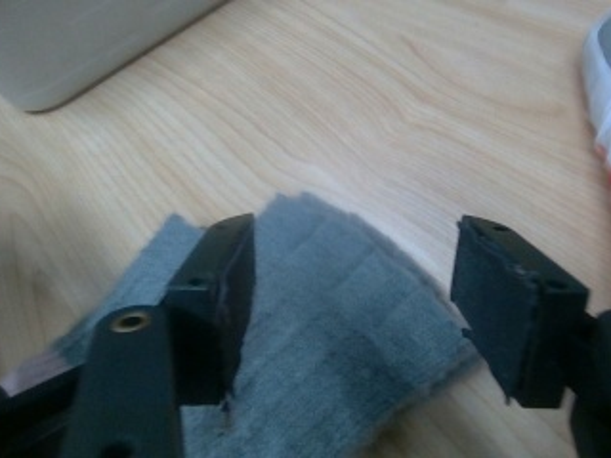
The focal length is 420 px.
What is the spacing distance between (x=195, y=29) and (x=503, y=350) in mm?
288

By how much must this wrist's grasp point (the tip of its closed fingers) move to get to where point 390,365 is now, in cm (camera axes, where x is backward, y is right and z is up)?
(-0.8, 1.4, -3.3)

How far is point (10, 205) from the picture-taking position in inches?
9.05

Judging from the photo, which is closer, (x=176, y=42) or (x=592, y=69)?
(x=592, y=69)

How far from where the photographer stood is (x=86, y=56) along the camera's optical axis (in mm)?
260

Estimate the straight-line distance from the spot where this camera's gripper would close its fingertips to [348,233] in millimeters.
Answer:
44

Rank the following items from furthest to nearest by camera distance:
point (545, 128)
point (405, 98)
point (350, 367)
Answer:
1. point (405, 98)
2. point (545, 128)
3. point (350, 367)

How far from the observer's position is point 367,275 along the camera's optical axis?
0.144 meters

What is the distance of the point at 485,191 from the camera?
0.167 meters

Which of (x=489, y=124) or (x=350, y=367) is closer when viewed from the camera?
(x=350, y=367)

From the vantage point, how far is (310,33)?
0.837ft

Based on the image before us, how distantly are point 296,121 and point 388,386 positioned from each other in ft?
0.477

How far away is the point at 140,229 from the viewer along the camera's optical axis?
0.198 m

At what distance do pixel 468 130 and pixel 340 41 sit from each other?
10.3cm

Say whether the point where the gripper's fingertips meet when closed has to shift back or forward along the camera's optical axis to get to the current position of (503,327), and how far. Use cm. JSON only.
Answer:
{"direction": "back", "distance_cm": 3.5}

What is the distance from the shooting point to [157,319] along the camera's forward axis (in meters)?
0.068

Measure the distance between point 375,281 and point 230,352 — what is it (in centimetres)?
7.3

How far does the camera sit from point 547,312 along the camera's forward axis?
0.220ft

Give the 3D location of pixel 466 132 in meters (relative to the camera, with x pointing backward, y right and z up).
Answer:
(-0.186, 0.073, 0.044)

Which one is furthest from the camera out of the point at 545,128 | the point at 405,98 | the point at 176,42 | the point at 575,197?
the point at 176,42

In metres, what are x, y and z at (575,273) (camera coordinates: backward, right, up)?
(-0.142, 0.094, -0.016)

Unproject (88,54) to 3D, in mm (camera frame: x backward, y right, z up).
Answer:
(-260, -135, 109)

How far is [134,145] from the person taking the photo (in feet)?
0.767

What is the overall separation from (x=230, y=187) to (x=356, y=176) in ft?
0.198

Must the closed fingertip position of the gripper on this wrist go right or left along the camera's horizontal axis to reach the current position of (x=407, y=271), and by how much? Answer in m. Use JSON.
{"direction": "right", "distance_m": 0.024}

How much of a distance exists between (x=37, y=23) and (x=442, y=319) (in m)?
0.261

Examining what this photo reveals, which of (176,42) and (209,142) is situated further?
(176,42)
